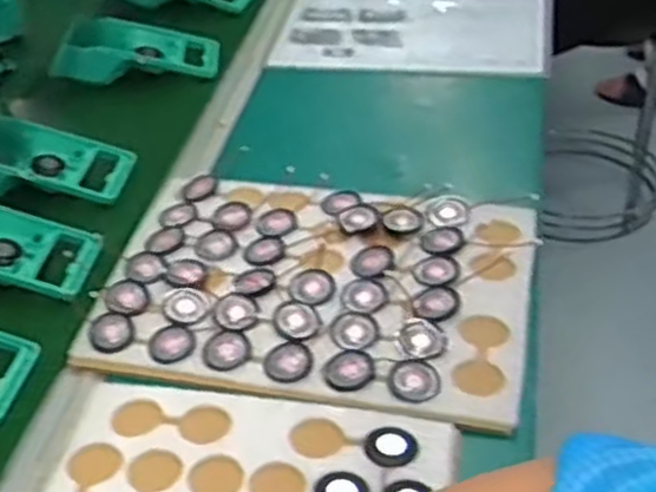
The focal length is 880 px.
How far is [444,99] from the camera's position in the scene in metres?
0.964

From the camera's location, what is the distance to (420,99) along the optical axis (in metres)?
0.976

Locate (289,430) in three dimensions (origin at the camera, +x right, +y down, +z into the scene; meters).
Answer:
(-0.024, 0.119, 0.561)

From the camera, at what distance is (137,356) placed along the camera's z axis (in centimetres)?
63.8

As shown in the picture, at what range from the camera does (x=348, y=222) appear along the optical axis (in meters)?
0.755

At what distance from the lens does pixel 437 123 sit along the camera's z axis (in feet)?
3.213

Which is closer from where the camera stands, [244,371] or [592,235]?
[244,371]

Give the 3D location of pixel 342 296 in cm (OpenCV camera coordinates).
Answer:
(1.1, 3.9, 67.7)

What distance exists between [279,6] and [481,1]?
0.247 m

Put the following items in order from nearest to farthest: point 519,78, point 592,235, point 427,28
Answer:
point 519,78, point 427,28, point 592,235

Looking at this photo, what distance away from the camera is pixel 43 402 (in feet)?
2.050

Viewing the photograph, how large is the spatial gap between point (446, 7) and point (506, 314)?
0.536 m

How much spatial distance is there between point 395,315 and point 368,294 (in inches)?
1.19

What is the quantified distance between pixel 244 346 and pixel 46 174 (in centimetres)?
32.7

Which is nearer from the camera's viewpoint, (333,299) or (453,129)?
(333,299)

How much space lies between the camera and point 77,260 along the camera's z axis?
73.7 cm

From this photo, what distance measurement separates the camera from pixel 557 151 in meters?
2.053

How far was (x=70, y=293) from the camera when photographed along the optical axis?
70.9 cm

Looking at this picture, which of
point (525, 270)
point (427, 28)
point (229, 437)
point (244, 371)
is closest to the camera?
point (229, 437)

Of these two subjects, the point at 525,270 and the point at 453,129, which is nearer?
the point at 525,270

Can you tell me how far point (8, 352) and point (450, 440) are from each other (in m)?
0.337

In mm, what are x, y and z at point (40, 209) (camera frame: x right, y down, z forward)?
(-280, -36, 846)

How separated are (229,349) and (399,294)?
5.36 inches
